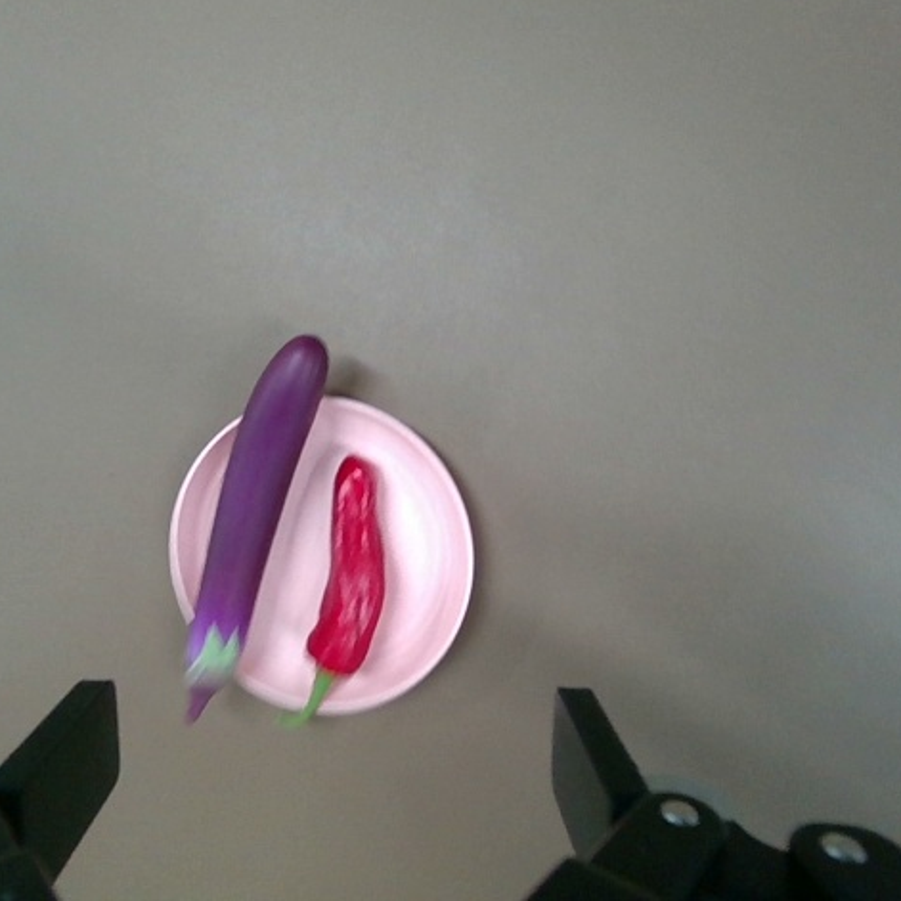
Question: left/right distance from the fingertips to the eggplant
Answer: Left by 6cm.

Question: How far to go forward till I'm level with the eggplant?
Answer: 27cm.

